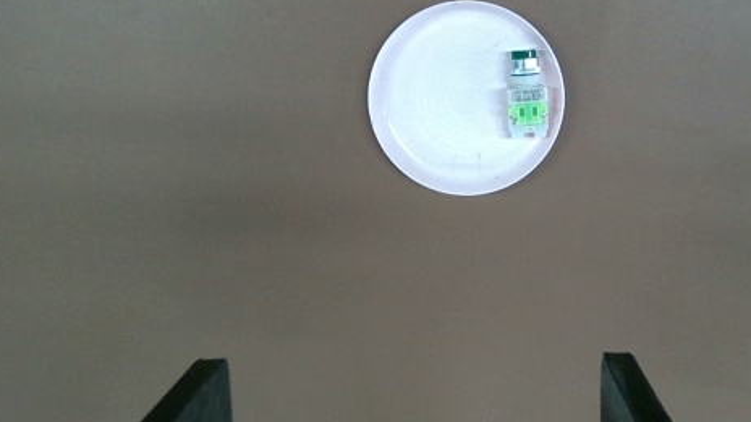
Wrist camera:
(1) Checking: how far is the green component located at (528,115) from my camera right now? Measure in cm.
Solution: 57.8 centimetres
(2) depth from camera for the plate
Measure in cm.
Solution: 60.4 centimetres
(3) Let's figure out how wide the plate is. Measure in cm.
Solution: 18.5 centimetres
